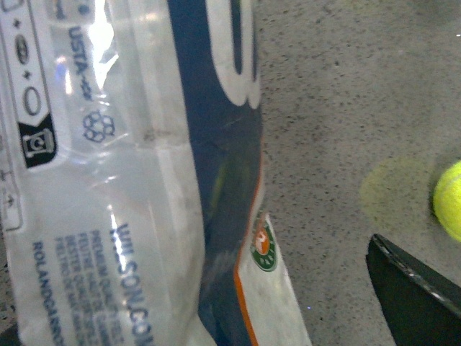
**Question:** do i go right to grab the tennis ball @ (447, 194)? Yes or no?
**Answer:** Yes.

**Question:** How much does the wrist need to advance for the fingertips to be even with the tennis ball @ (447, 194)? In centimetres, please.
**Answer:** The forward offset of the tennis ball @ (447, 194) from the gripper's fingertips along the approach axis is 8.8 cm.

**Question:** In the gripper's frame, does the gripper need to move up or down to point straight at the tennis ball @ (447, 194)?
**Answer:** For pointing at the tennis ball @ (447, 194), the required vertical shift in the gripper's frame is down.

